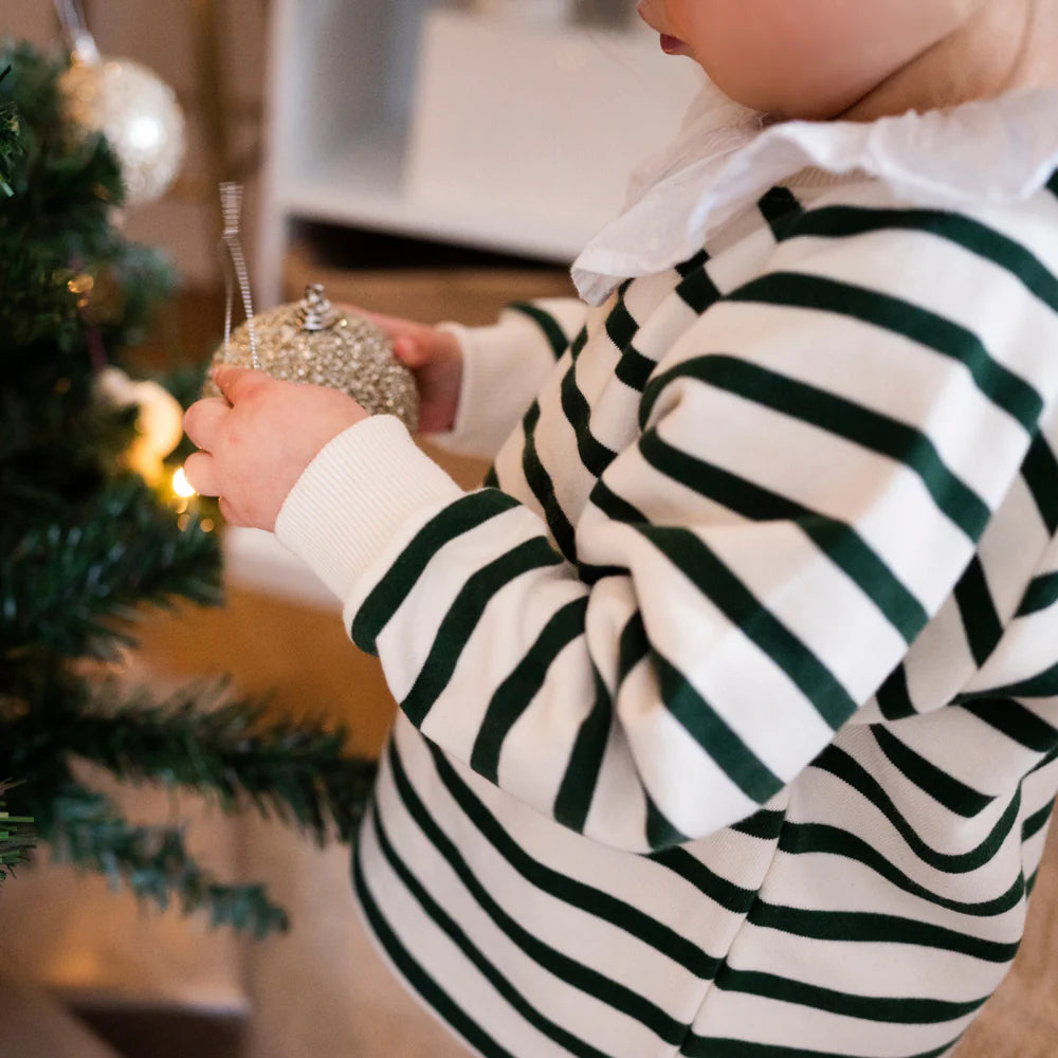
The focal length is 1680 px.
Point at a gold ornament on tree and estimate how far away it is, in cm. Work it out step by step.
Location: (313, 341)
Opposite edges: (229, 281), (417, 417)
Span in pixels = √((417 − 229)² + (417 − 281)²) = 232 px
Actual span ≈ 7.6 cm
Distance = focal length × actual span / span in pixels = 1680 × 7.6 / 232 = 55.0 cm
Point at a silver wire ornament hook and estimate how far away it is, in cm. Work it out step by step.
Location: (239, 266)
Opposite edges: (229, 183), (256, 369)
Span in pixels = √((256 − 229)² + (369 − 183)²) = 188 px
Actual span ≈ 6.0 cm
Distance = focal length × actual span / span in pixels = 1680 × 6.0 / 188 = 53.6 cm
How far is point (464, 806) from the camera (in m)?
0.588
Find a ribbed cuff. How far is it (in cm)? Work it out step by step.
Location: (360, 499)
Opposite edges: (301, 559), (415, 444)
Span in pixels = √((415 − 301)² + (559 − 444)²) = 162 px
Actual span ≈ 4.9 cm
Distance = focal length × actual span / span in pixels = 1680 × 4.9 / 162 = 50.8 cm
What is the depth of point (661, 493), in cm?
47.6
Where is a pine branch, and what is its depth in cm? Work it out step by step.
Location: (229, 755)
Opposite edges: (72, 717), (368, 794)
Span in pixels = √((368 − 72)² + (794 − 717)²) = 306 px
Actual span ≈ 12.3 cm
Distance = focal length × actual span / span in pixels = 1680 × 12.3 / 306 = 67.5 cm
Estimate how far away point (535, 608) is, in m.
0.488
